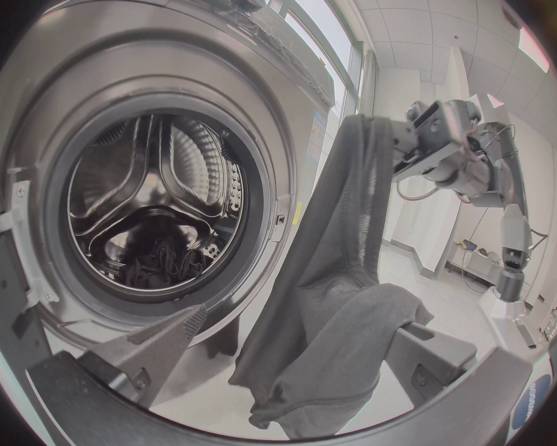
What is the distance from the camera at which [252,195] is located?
0.971ft

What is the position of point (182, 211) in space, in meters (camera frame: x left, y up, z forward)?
(0.294, 0.036, 0.438)

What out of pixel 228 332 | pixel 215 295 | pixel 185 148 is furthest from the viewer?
pixel 185 148

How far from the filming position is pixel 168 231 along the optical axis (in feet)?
1.381

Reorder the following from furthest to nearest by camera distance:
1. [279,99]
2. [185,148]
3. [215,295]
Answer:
1. [185,148]
2. [215,295]
3. [279,99]

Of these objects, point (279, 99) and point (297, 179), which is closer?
point (279, 99)

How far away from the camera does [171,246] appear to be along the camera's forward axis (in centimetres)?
31.0

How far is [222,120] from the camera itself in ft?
0.542

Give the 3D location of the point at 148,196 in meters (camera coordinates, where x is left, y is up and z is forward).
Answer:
(0.342, 0.071, 0.338)

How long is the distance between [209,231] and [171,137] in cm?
32.5

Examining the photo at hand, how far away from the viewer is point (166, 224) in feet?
1.351

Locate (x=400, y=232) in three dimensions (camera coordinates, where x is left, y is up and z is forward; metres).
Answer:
(-1.812, -0.134, 2.000)

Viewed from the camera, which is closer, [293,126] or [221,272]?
[293,126]

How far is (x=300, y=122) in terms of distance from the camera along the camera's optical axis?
0.875 ft

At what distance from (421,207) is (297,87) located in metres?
2.479

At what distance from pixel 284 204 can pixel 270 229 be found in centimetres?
5.9

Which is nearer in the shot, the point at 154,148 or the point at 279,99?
the point at 279,99

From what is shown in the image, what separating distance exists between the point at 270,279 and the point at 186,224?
32.5 cm

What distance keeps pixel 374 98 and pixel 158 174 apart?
282.2 cm

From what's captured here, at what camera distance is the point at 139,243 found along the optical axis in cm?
35.4

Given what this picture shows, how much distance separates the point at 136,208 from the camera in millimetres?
324

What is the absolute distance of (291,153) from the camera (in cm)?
28.4

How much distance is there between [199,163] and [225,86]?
33.7cm
